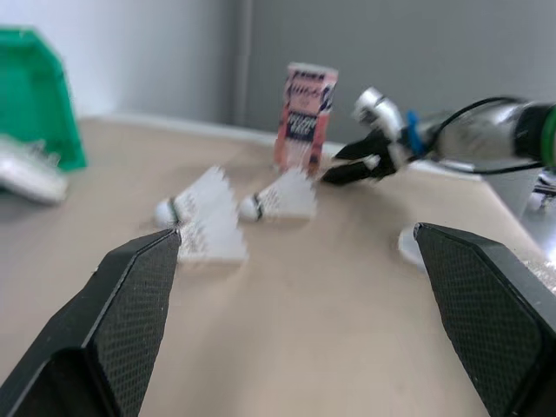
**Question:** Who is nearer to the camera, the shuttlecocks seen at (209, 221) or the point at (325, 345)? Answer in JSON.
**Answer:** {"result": "point at (325, 345)"}

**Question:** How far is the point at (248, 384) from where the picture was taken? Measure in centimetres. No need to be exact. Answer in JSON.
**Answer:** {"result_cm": 19}

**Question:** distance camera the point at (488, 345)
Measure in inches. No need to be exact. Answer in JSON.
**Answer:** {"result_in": 3}

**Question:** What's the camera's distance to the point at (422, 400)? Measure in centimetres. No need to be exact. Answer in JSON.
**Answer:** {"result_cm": 19}

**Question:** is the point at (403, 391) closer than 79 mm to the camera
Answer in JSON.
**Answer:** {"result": false}

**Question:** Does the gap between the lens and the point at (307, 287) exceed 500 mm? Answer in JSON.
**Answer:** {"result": false}

